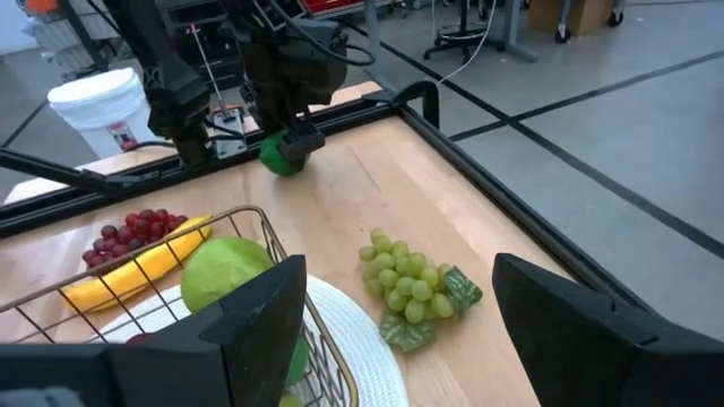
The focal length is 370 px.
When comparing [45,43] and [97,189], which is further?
[45,43]

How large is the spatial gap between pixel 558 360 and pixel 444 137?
1.712 feet

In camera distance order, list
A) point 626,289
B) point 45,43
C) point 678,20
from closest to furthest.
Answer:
point 626,289 → point 45,43 → point 678,20

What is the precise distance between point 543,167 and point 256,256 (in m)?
1.836

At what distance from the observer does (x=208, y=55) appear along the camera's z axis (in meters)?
3.400

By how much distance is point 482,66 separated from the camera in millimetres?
2902

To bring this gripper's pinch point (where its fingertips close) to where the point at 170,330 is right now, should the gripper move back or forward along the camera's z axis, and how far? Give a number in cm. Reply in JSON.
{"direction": "back", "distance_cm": 4.7}

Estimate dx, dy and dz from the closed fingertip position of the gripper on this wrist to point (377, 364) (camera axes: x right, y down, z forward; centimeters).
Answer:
(0.2, 12.3, 21.7)

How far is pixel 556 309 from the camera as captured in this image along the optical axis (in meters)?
0.076

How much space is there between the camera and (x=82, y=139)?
276.5 cm

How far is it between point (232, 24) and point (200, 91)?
0.180 m

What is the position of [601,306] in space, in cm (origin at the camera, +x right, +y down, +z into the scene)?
(4.6, 2.0, 7.0)

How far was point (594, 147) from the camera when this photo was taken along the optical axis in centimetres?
189.7

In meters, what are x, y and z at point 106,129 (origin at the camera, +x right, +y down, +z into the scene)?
(-1.407, -0.419, 1.989)

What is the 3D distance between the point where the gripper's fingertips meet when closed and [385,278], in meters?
0.246

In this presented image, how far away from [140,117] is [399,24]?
298.4 cm

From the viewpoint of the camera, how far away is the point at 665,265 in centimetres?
130.5

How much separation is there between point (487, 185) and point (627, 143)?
188.0cm

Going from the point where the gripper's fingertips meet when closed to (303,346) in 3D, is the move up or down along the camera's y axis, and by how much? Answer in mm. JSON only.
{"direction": "down", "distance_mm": 92}

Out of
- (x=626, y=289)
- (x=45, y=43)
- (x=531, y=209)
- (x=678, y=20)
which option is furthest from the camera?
(x=678, y=20)

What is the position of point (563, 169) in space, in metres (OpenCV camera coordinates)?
(0.990, -0.181, 1.797)

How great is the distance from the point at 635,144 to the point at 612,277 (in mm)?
1957

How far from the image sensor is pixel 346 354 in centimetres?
33.8

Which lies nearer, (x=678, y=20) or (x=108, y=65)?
(x=108, y=65)

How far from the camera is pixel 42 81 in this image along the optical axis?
412.5cm

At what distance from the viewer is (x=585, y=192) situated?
1650 millimetres
